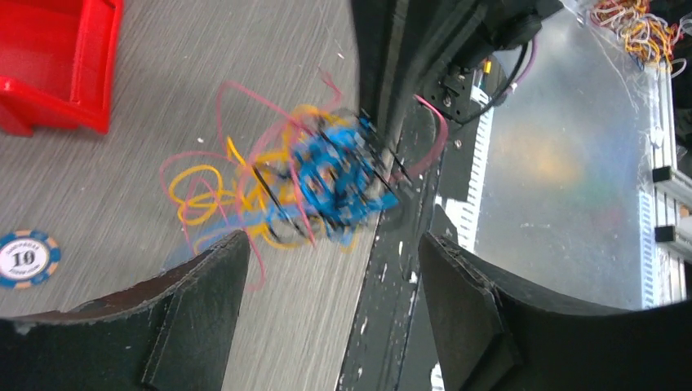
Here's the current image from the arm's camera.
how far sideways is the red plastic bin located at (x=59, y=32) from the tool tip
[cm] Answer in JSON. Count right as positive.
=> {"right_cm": -22.9}
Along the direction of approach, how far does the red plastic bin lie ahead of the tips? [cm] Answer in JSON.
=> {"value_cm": 20.3}
